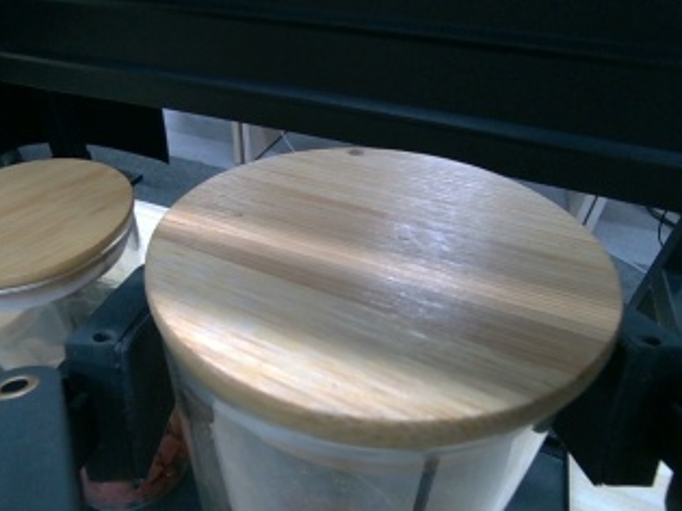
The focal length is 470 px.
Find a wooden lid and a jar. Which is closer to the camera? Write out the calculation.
Wooden lid: at (384, 293), depth ≈ 6.4 cm
Jar: at (22, 243), depth ≈ 14.1 cm
Compare the depths: 6.4 < 14.1
Answer: wooden lid
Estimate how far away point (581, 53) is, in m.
0.147
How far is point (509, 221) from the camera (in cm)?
7.8
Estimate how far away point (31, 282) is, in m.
0.133
